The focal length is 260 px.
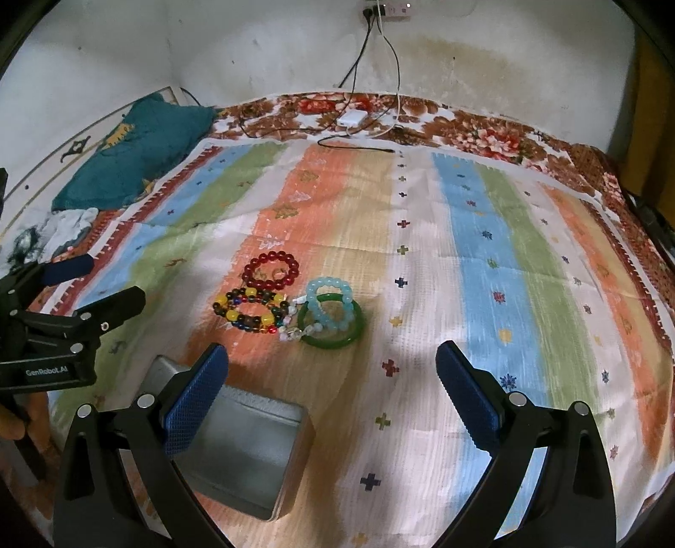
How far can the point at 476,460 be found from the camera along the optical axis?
0.166m

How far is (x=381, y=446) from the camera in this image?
7.40 inches

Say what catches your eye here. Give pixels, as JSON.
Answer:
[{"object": "empty metal tin", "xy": [244, 442]}, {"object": "red bead bracelet", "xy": [271, 269]}, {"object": "multicoloured bead bracelet", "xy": [249, 309]}, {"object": "light blue bead bracelet", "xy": [330, 304]}]

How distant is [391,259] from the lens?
34.7cm

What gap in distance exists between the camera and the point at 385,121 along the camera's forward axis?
28.76 inches

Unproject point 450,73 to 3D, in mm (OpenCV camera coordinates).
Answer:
(414, -731, 674)

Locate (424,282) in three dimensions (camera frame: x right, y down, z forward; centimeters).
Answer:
(10.9, 1.1, 31.7)

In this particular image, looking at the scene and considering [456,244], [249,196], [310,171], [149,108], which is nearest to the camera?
[456,244]

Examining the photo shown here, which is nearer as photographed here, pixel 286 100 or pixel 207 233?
pixel 207 233

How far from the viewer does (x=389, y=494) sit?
15.6 cm

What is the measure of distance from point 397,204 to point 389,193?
0.042m

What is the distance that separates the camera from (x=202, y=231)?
0.389 metres

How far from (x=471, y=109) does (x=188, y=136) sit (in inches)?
40.07

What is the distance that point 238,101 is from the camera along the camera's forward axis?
2.987ft

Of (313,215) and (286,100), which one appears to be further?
(286,100)

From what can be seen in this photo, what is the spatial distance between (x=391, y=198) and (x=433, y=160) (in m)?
0.227

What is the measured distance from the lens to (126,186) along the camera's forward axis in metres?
0.485

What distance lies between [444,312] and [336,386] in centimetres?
15.0
